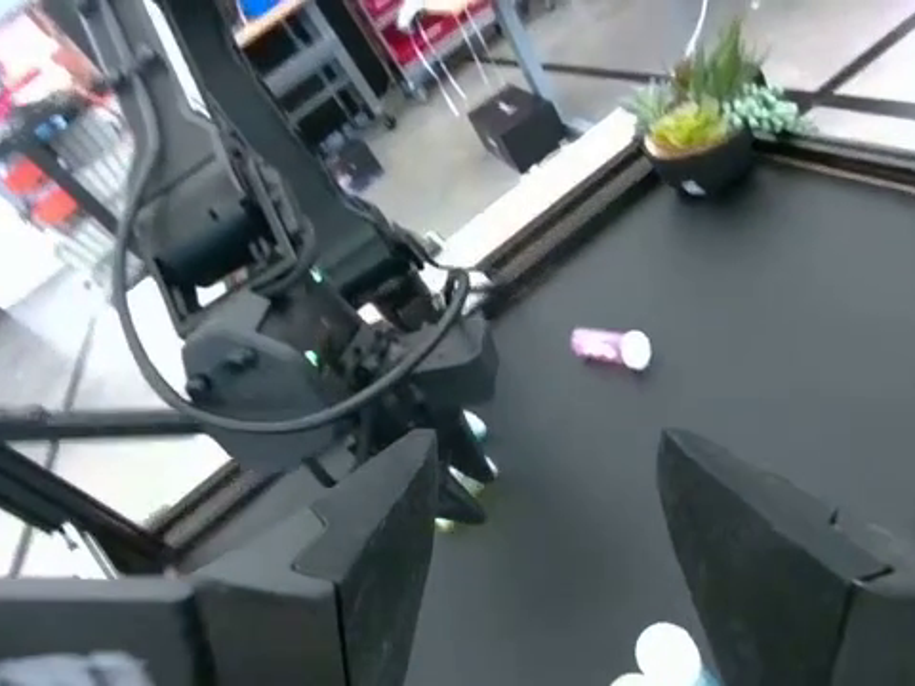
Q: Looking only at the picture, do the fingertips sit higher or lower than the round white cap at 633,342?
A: lower
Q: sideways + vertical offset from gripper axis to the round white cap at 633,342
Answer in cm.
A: 10 centimetres right, then 11 centimetres down
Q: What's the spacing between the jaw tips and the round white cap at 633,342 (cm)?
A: 39 centimetres
